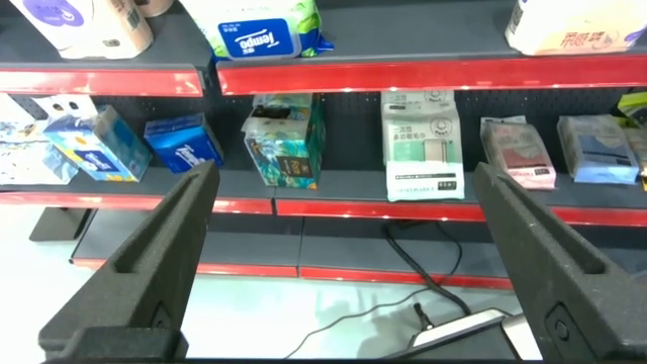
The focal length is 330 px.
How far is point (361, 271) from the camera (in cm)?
105.5
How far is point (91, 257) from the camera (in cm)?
110.2
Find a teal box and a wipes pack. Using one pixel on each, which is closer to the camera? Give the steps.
Teal box: pixel (97, 141), depth ~ 72.0 cm
Wipes pack: pixel (255, 29), depth ~ 43.3 cm
Depths: 43.3 < 72.0
Closer to the camera: wipes pack
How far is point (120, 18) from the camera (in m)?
0.459
